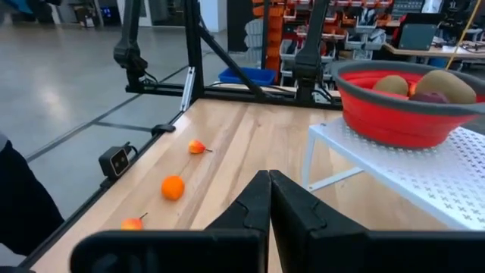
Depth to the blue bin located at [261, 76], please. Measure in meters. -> 2.56 meters
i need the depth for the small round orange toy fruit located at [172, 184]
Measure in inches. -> 17 inches
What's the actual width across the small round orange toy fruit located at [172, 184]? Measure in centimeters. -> 4 centimeters
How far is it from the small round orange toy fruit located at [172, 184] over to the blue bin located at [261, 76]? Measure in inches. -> 90 inches
